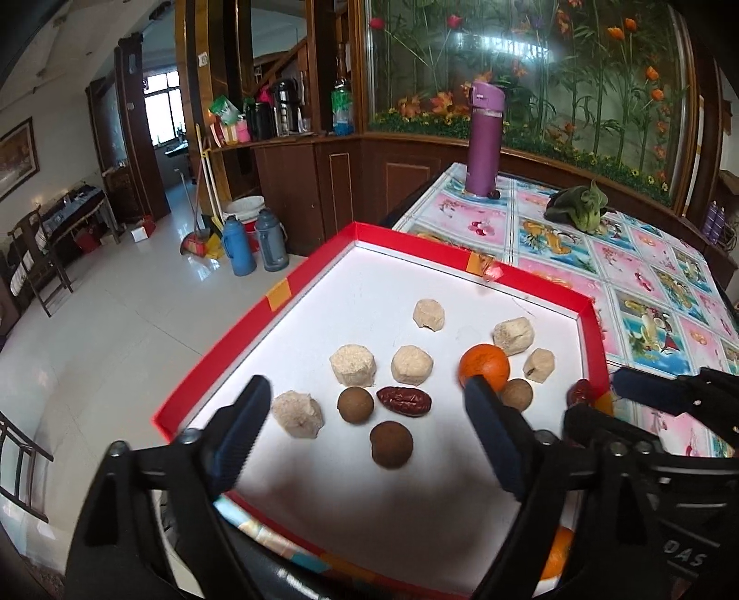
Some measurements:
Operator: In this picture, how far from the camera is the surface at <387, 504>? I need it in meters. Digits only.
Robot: 0.12
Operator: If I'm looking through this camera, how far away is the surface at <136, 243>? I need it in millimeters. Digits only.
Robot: 2107
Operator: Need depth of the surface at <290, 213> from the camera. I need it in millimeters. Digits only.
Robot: 1501
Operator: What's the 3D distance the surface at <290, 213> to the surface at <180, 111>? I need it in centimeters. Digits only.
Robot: 445
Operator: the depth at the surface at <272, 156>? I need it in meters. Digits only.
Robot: 1.29
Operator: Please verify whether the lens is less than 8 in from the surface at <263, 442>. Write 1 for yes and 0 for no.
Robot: 1
